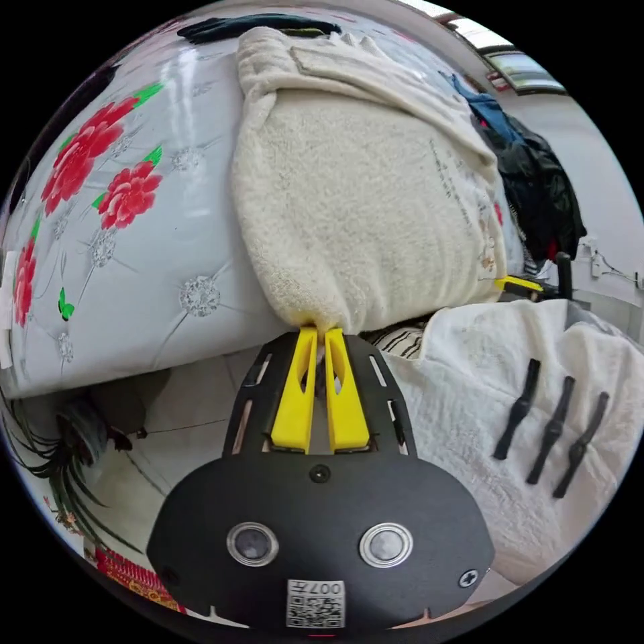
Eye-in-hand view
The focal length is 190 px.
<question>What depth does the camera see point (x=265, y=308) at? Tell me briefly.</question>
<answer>Point (x=265, y=308) appears at a camera distance of 13.3 centimeters.</answer>
